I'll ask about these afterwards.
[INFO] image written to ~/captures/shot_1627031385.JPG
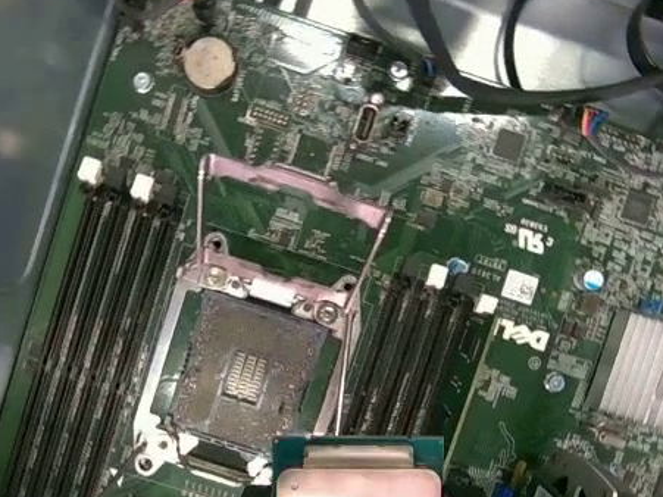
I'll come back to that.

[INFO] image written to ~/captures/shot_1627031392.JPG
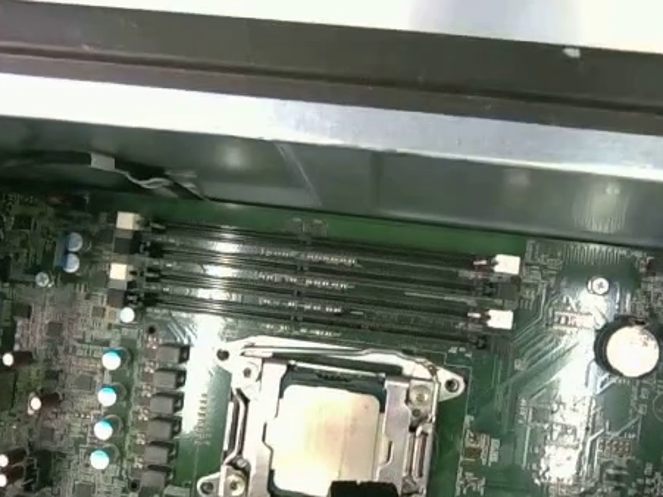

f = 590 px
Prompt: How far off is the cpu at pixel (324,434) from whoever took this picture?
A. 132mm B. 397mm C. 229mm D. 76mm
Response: C.

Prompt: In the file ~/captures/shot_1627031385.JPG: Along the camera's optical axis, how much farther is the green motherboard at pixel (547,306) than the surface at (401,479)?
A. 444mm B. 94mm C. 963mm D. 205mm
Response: B.

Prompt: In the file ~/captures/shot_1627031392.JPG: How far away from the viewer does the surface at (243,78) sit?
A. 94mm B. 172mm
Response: A.

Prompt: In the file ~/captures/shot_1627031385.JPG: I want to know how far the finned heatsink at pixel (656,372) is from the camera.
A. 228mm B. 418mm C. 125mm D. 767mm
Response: A.

